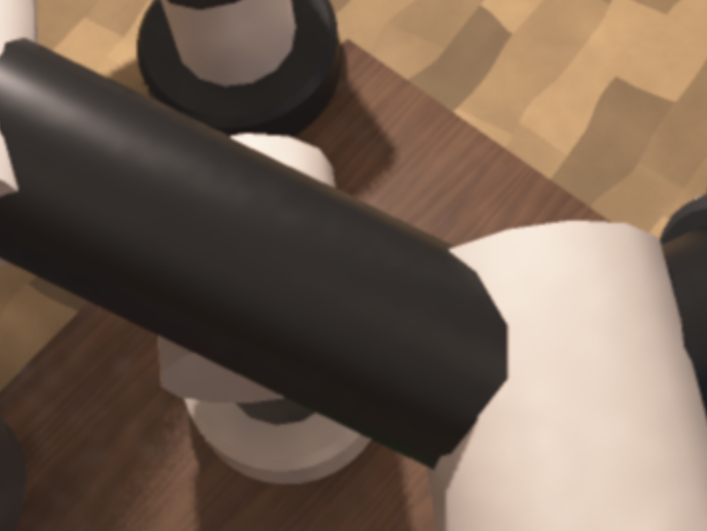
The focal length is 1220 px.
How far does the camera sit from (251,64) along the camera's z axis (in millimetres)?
600

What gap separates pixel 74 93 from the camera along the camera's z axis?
0.966 feet

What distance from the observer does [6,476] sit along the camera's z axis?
549 millimetres

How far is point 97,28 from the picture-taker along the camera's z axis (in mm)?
675
